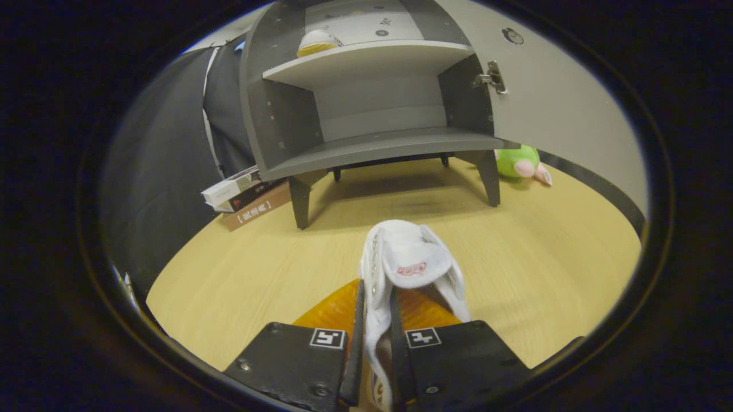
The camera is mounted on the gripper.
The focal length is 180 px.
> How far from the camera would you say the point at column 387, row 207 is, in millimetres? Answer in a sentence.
In camera coordinates, the point at column 387, row 207 has a depth of 334 millimetres.
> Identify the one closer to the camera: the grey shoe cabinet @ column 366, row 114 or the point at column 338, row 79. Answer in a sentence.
Out of the grey shoe cabinet @ column 366, row 114 and the point at column 338, row 79, closest to the camera is the point at column 338, row 79.
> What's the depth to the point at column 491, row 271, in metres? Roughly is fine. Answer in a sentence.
The camera sees the point at column 491, row 271 at a depth of 0.16 metres.
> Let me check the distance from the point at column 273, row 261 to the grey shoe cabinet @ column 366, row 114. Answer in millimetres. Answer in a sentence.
The straight-line distance between the point at column 273, row 261 and the grey shoe cabinet @ column 366, row 114 is 435 millimetres.
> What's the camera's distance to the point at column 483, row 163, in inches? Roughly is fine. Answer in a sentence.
The point at column 483, row 163 appears at a camera distance of 10 inches.
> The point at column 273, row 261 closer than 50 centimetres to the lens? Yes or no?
yes
